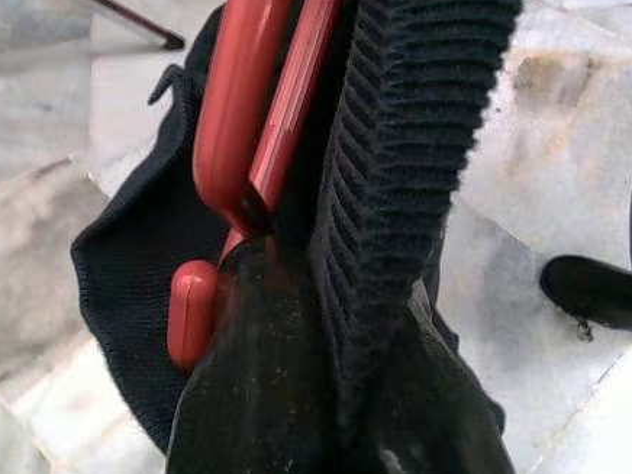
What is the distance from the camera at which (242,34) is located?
0.289ft

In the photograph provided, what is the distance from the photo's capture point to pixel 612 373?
2.106 ft

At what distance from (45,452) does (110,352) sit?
711 mm

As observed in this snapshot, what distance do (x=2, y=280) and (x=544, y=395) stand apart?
71.5 centimetres

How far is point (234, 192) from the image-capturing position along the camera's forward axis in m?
0.092

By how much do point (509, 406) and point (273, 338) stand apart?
2.096ft

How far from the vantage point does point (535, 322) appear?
67.2 cm

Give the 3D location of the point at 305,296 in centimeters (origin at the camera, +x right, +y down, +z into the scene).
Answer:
(-0.1, 0.7, 7.0)

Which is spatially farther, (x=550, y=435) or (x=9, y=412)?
(x=9, y=412)

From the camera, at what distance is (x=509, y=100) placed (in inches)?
30.91

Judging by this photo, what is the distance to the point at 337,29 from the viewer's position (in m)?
0.098

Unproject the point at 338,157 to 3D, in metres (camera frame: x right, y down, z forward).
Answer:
(0.002, -0.009, 0.068)

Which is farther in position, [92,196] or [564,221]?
[92,196]

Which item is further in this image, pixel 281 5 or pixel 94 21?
pixel 94 21

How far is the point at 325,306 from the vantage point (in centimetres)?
6.6

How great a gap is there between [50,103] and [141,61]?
16.1cm

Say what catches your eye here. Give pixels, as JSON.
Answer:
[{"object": "red plastic hanger", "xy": [260, 67]}]

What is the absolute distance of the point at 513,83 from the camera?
791 millimetres
